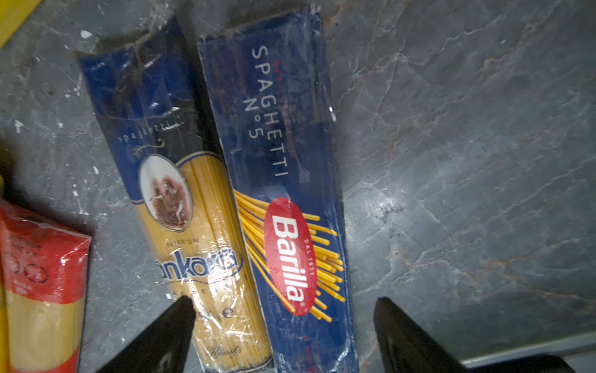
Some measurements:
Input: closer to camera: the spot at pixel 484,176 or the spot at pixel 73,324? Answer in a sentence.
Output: The spot at pixel 484,176 is closest.
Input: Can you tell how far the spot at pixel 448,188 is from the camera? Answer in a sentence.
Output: That's 15.1 centimetres.
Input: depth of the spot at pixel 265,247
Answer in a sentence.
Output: It's about 14.1 centimetres away.
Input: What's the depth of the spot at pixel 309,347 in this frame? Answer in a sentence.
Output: I'd say 15.8 centimetres.
